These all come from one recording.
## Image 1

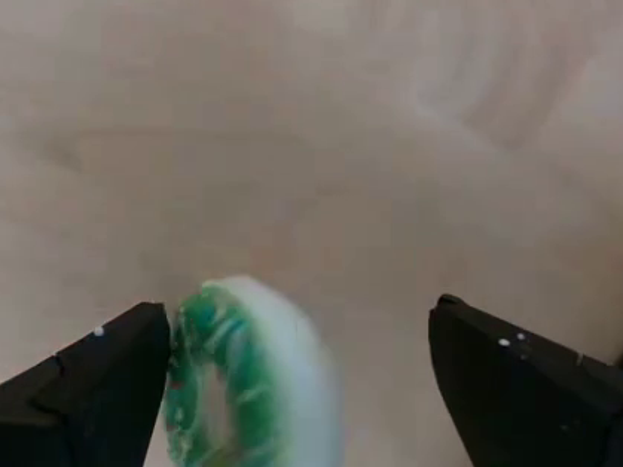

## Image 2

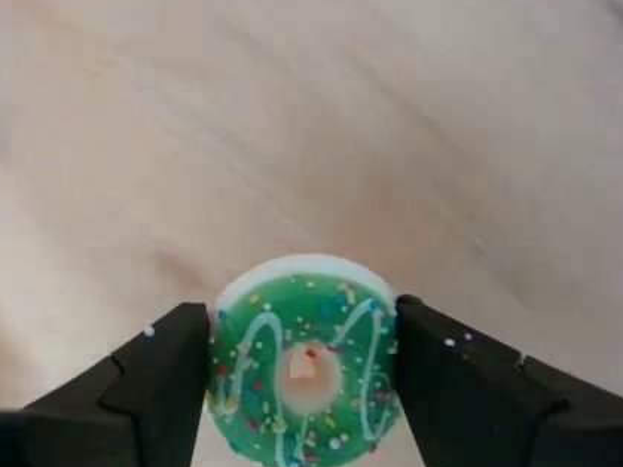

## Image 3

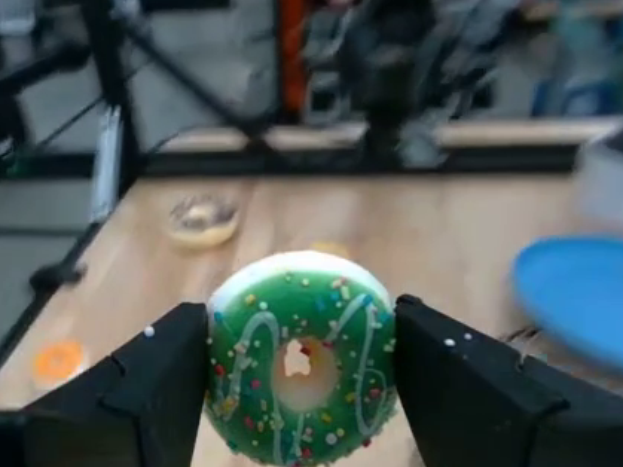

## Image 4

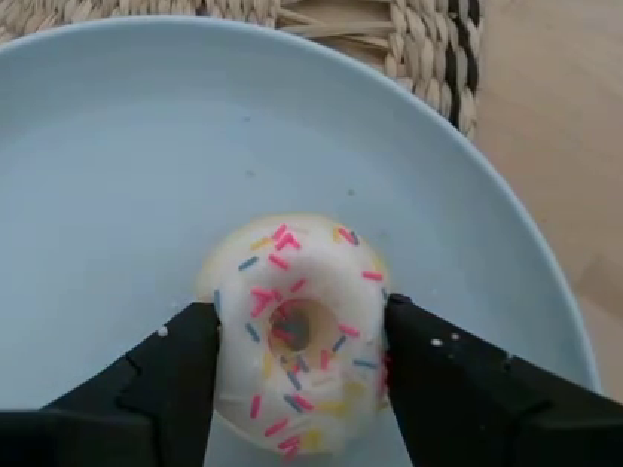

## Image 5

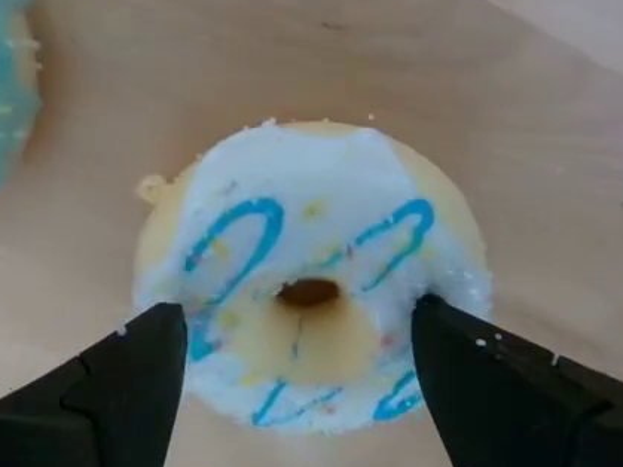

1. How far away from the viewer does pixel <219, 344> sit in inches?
4.5 inches
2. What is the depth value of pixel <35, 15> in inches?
4.0 inches
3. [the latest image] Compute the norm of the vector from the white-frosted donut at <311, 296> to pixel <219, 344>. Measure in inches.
1.0 inches
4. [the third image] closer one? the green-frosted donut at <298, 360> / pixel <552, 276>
The green-frosted donut at <298, 360>
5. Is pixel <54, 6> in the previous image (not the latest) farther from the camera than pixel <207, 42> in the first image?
Yes
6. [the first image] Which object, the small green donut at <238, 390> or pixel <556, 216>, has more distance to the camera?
Pixel <556, 216>
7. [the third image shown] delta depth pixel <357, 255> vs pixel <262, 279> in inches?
17.1 inches
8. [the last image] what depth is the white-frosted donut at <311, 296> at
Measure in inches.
4.8 inches
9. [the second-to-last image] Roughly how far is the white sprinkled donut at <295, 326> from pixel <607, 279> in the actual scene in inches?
3.6 inches
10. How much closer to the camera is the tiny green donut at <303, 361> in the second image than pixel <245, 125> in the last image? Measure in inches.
0.9 inches
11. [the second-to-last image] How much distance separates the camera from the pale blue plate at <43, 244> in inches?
4.5 inches
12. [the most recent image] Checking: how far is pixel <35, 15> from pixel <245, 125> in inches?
2.1 inches
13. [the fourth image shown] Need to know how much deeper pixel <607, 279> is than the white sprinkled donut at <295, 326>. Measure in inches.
1.6 inches
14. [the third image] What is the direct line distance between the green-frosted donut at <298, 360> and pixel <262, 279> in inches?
0.7 inches
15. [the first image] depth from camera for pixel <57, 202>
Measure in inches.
3.7 inches
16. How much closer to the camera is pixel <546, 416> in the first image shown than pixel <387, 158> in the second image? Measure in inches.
2.4 inches
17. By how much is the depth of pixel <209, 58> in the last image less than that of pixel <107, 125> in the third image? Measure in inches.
20.4 inches
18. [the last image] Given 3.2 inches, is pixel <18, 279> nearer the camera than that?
No
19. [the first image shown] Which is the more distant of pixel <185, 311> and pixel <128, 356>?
Pixel <185, 311>
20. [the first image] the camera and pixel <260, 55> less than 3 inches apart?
No
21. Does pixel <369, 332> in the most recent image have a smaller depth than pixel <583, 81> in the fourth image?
Yes
